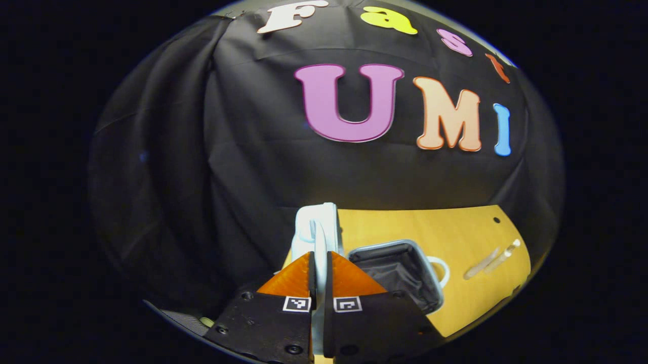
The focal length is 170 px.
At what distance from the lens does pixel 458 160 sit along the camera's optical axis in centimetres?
46.6

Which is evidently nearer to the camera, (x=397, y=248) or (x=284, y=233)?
(x=397, y=248)

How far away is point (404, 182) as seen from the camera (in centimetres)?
55.6

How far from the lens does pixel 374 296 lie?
2.46 inches

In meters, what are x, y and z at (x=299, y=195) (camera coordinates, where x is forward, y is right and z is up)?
(0.658, -0.101, -0.053)

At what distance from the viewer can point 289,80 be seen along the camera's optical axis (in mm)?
409

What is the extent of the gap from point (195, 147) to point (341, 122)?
0.545m

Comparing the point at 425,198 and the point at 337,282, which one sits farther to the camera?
the point at 425,198

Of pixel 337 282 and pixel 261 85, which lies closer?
pixel 337 282

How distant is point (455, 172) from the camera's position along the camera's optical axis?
1.629 ft

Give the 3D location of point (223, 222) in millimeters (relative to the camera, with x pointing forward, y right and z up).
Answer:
(615, -455, -194)

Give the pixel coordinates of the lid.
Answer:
(317, 227)

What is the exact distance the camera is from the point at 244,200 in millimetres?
662

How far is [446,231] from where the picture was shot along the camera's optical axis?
487mm

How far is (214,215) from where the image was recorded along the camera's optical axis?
57.8 centimetres

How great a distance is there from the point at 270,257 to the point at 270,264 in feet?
0.222

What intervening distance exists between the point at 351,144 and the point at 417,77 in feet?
1.179

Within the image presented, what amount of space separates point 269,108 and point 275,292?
0.561m
